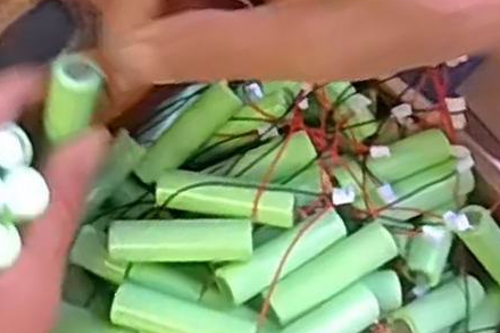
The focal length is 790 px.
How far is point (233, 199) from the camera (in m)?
0.275
